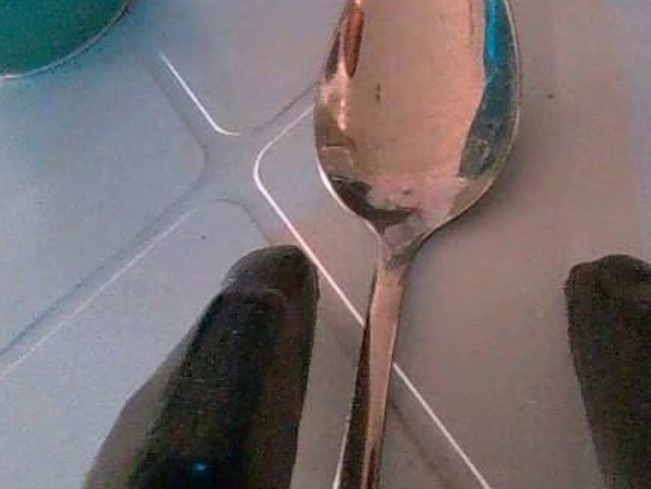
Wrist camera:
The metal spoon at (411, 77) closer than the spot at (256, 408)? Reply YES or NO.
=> NO
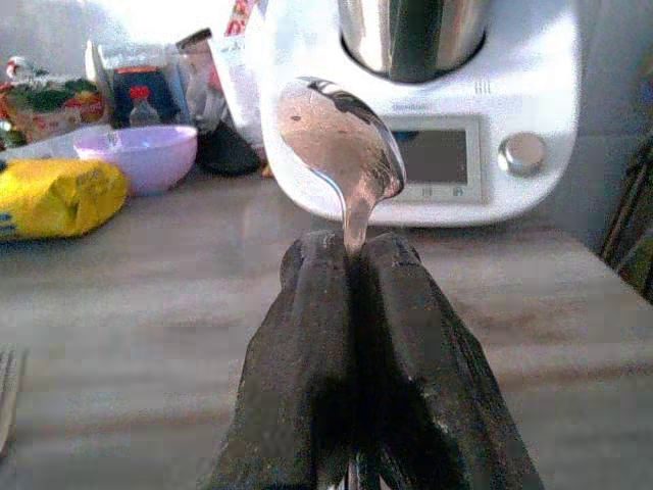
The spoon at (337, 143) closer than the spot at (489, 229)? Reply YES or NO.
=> YES
